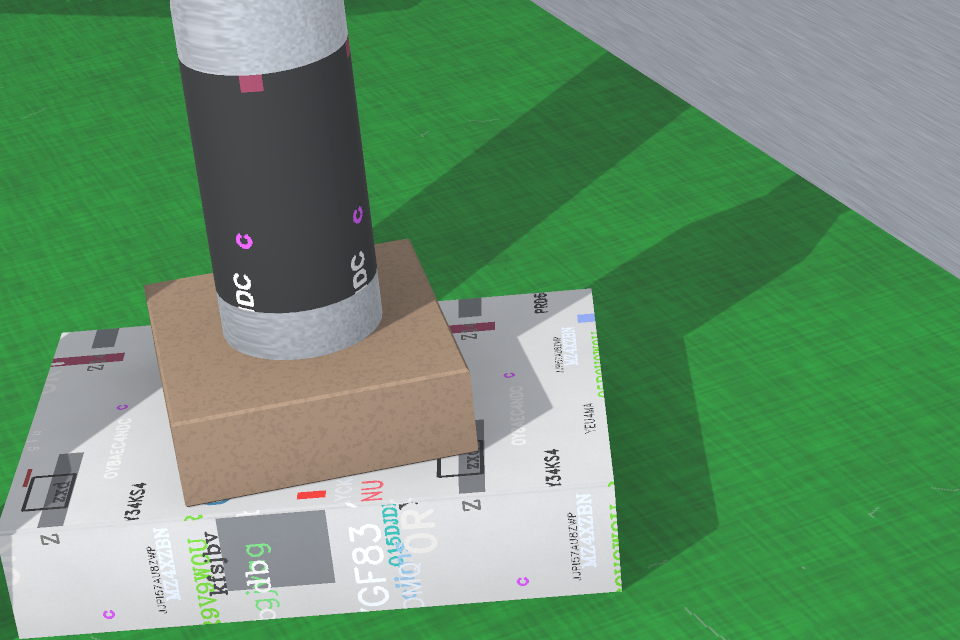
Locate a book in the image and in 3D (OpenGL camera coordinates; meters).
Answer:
(321, 540), at (-0.044, -0.061, -0.616)

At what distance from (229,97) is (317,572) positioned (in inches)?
5.27

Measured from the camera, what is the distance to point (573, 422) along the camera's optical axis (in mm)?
639

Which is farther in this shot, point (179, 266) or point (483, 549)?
point (179, 266)

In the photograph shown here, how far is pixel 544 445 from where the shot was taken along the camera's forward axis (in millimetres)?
629

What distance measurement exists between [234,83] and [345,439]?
0.103 m

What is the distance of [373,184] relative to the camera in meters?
0.886

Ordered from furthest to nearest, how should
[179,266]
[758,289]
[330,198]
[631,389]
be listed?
1. [179,266]
2. [758,289]
3. [631,389]
4. [330,198]

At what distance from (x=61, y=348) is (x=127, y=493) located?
9.7 centimetres

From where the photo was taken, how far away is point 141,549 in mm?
617

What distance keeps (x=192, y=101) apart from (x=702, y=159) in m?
0.321

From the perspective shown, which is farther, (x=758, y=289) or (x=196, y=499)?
(x=758, y=289)

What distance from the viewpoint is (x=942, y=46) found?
303.4 cm

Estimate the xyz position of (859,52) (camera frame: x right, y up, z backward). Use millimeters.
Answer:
(517, 364, -3042)

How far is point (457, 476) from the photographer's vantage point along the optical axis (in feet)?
2.029

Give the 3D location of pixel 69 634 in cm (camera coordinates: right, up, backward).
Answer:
(-11.6, -8.9, -63.0)

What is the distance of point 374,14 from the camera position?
1.060 m

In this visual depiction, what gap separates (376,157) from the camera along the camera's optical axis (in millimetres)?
909
